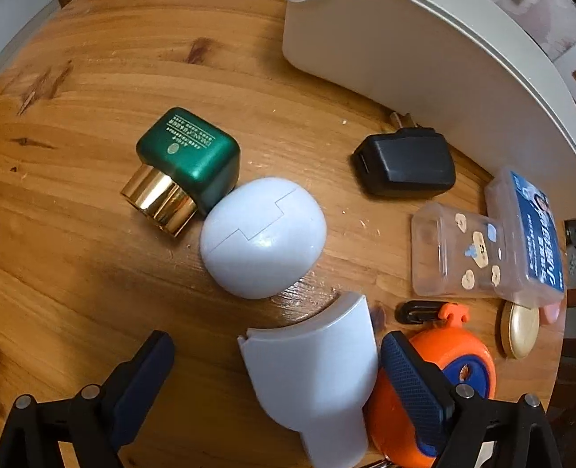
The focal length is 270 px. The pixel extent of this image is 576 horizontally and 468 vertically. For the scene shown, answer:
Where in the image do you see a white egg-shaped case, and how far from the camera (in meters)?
(263,238), 0.102 meters

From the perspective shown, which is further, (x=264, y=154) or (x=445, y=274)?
(x=264, y=154)

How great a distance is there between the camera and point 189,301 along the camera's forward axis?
112 mm

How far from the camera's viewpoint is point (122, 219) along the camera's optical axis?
113 millimetres

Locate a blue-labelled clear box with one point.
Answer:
(535,238)

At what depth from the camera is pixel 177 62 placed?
0.141 m

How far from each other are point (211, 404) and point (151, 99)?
166mm

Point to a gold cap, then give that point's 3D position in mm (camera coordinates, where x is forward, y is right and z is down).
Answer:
[161, 198], at (91, -45, -14)

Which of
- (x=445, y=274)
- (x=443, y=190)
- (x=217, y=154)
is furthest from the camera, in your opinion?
(x=443, y=190)

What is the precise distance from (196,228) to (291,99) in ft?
0.305

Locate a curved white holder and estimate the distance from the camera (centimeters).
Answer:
[314,375], 9.3 centimeters

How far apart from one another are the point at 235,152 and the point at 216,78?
82mm

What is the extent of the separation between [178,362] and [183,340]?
0.011m

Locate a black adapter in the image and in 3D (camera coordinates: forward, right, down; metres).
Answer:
(405, 167), at (0.125, 0.059, -0.034)

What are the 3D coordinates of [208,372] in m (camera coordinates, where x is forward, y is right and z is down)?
(0.106, -0.035, 0.061)

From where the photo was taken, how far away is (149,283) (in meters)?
0.110

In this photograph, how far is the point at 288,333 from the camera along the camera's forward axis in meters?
0.096

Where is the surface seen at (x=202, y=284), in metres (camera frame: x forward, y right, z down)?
(0.115, -0.038, 0.022)

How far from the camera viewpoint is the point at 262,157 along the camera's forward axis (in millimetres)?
135

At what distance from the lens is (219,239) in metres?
0.101

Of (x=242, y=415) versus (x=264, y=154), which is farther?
(x=264, y=154)

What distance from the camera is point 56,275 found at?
0.099 metres
